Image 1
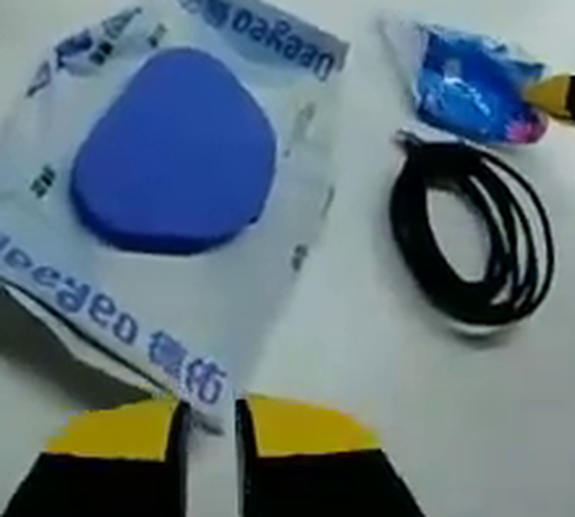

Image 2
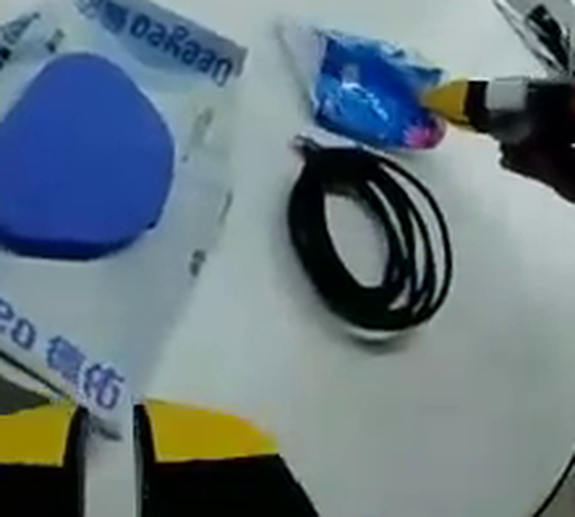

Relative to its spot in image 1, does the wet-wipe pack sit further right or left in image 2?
left
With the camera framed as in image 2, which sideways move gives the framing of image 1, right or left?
left
